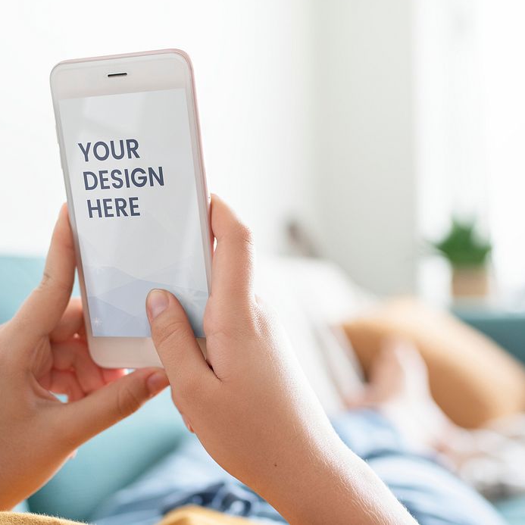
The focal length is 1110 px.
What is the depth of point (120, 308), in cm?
49.4
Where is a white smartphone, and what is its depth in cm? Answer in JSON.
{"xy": [134, 195], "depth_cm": 47.4}
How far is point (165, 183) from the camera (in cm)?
46.7
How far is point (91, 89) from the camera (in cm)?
48.4
